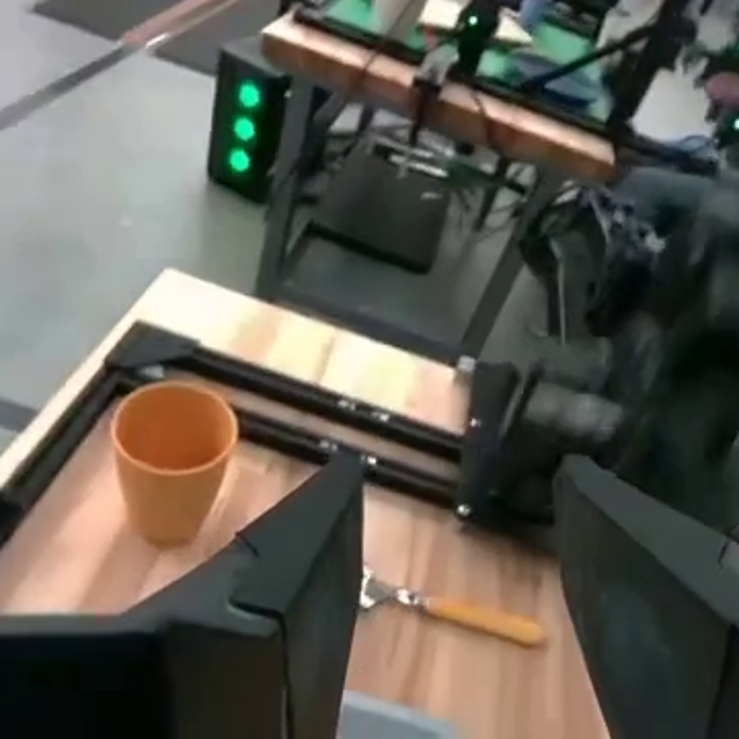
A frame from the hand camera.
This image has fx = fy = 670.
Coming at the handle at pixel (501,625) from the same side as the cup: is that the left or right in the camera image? left
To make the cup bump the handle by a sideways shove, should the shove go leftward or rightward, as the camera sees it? rightward
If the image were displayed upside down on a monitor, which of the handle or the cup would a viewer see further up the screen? the handle
